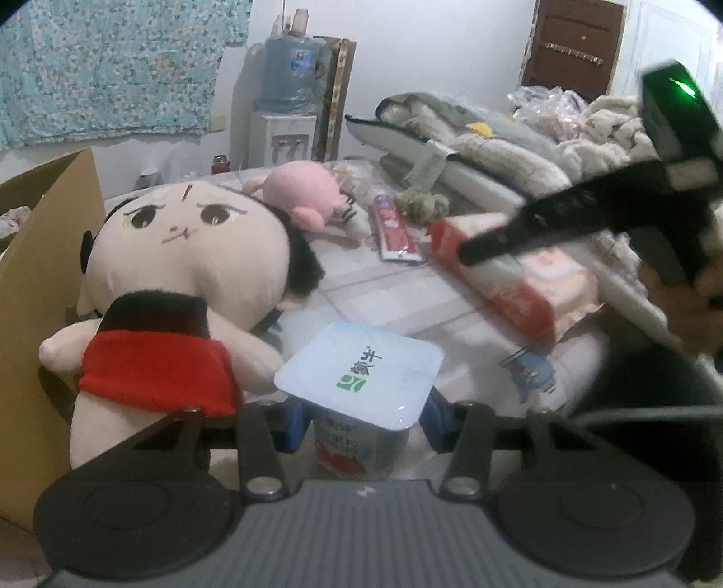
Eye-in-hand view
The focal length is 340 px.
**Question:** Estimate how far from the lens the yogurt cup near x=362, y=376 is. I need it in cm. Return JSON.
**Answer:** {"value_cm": 12.4}

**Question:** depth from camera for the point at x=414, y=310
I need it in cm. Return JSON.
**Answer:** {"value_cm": 29.8}

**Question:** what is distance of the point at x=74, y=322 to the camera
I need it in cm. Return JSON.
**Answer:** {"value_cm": 18.4}

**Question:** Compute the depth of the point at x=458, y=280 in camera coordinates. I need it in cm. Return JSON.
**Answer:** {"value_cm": 34.7}

